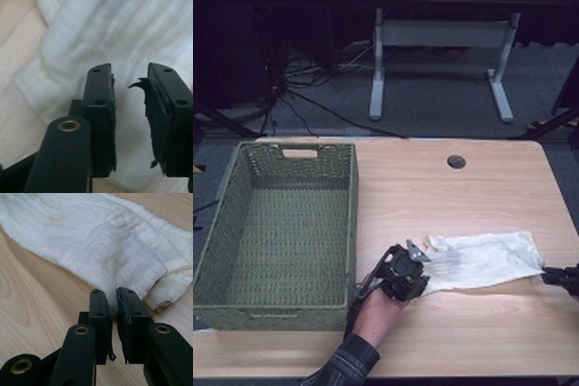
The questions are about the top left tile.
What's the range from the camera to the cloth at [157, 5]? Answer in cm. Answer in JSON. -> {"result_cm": 12}
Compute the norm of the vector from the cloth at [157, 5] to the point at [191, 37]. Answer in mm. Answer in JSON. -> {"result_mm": 22}
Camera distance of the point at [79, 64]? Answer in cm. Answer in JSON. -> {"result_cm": 11}
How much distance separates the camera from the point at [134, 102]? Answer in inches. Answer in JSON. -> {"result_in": 4}
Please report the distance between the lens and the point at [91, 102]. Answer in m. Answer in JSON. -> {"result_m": 0.08}
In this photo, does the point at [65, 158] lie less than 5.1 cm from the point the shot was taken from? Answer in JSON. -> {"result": false}
